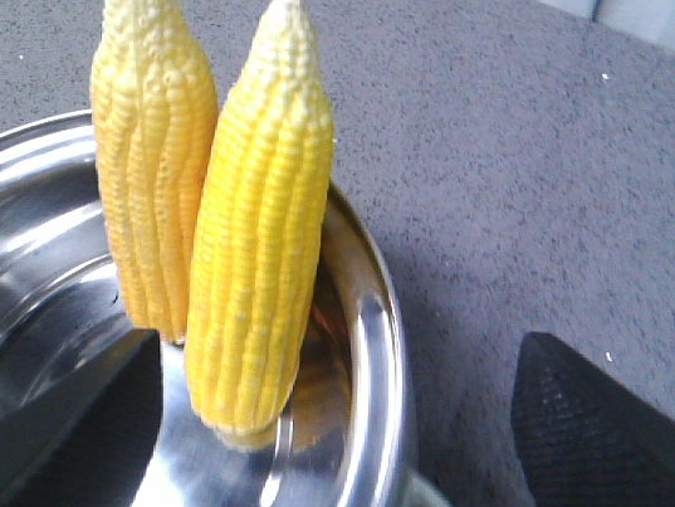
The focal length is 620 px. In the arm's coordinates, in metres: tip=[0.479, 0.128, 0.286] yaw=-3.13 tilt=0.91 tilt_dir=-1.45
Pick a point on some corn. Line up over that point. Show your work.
Corn: pixel (264, 196)
Going straight down, the gripper lands at: (377, 462)
Gap right in the picture ≈ -0.033 m
Gap up in the picture ≈ 0.077 m
Picture right, in the arm's axes = (cos(yaw), sin(yaw)) = (cos(-3.13), sin(-3.13)) = (-1.000, -0.012)
Picture up, in the arm's axes = (-sin(yaw), cos(yaw)) = (0.012, -1.000)
Move = gap right × picture right + gap up × picture up = -0.033 × (-1.000, -0.012) + 0.077 × (0.012, -1.000) = (0.034, -0.077) m
Goal = tip + move = (0.479, 0.128) + (0.034, -0.077) = (0.513, 0.051) m
Length of the move = √(0.034² + (-0.077)²) = 0.084 m
Lined up already (within 0.02 m)? 0.084 ≥ 0.02, so no
